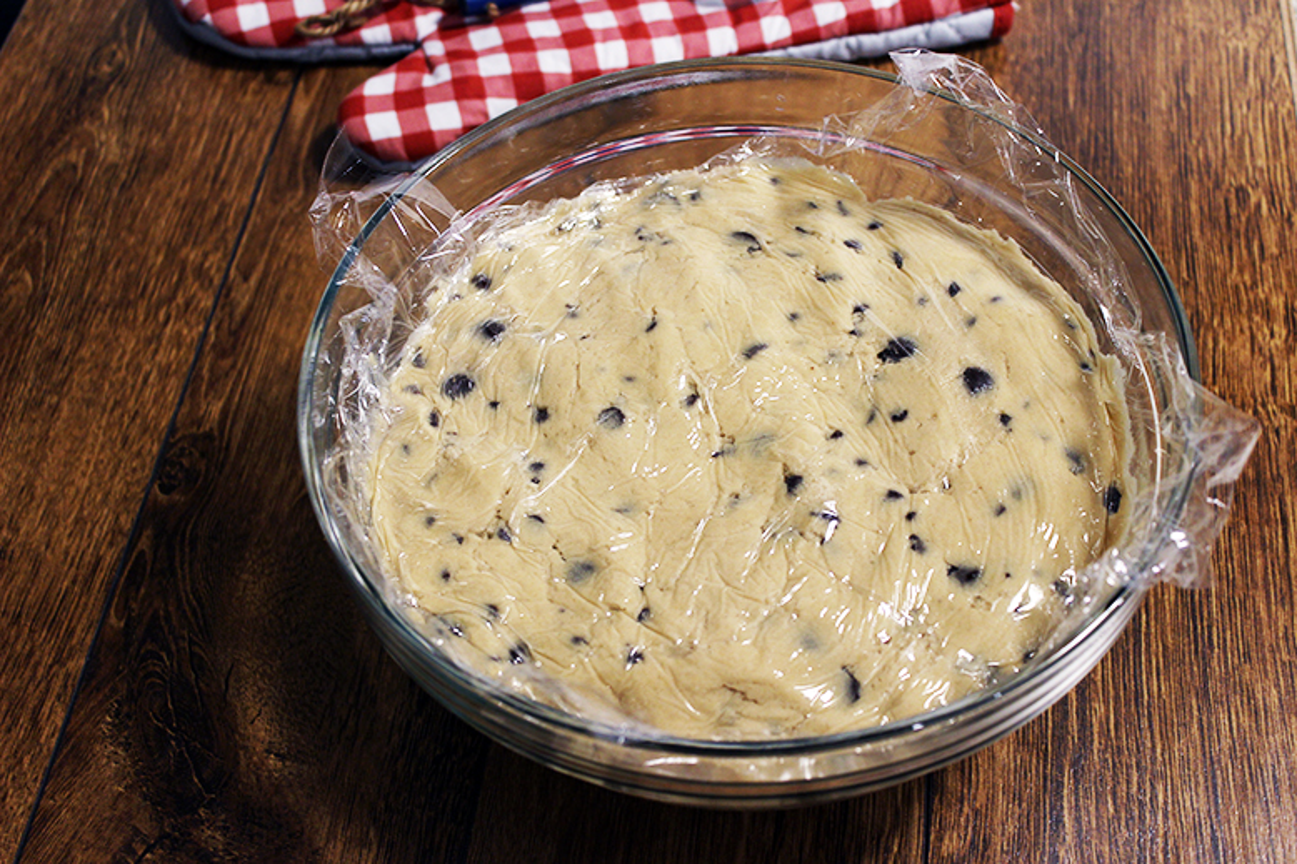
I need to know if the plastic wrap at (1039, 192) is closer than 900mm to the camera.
Yep
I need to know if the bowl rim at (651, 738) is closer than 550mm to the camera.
Yep
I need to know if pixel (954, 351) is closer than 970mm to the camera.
Yep
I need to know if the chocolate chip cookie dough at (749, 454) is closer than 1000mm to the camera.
Yep
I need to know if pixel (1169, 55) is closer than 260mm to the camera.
Nope
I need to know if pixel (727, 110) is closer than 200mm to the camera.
Nope
